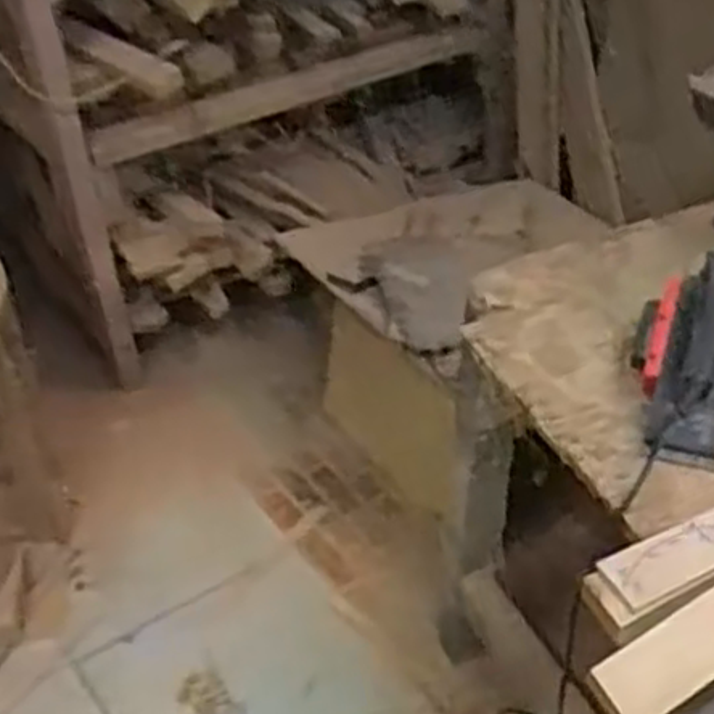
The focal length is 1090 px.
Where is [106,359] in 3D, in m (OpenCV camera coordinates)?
(-0.463, 0.006, 2.124)

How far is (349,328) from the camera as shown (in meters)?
2.178

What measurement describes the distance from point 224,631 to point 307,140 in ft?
3.255

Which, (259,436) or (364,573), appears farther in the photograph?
(259,436)

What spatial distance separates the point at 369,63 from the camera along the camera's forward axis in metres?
2.172

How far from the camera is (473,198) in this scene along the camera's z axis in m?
2.152

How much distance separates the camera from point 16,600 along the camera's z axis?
171.1 centimetres

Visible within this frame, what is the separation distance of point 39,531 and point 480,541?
769 mm

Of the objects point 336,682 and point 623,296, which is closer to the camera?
point 623,296

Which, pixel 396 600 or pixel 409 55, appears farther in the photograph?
pixel 409 55

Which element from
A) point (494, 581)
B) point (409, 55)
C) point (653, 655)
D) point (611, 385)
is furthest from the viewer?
point (409, 55)

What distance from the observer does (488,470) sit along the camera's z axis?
1444 mm

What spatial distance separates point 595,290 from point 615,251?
99mm

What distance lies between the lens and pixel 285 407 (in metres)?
2.125

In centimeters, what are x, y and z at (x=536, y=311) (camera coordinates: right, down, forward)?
(21.0, -5.3, 125.2)

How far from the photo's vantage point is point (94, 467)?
1980 mm

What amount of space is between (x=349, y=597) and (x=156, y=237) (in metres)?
0.690

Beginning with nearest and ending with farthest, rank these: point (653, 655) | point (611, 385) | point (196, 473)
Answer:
point (653, 655), point (611, 385), point (196, 473)

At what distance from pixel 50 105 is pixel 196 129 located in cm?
26.7

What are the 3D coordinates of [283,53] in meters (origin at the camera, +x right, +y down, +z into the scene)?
(-0.123, -0.533, 1.964)

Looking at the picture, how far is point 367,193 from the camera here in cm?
229.3

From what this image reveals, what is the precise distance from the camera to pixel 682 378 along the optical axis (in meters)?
1.072

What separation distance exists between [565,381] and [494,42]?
4.196 ft
